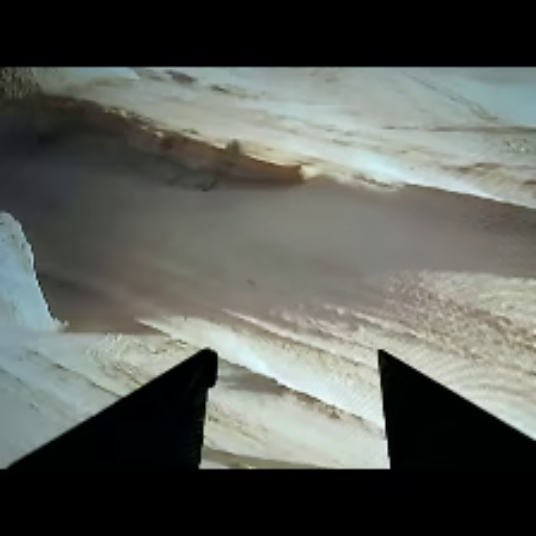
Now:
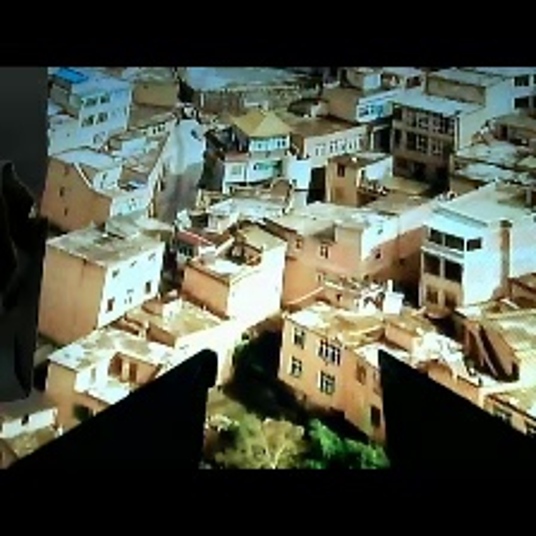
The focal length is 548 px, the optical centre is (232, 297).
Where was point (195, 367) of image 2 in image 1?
on the gripper
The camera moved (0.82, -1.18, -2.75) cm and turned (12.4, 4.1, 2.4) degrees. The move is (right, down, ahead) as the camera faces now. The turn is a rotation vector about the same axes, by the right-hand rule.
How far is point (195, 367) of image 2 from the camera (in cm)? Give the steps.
In image 1: it moves with the camera, so can't triangulate
Depth ≈ 15.0 cm
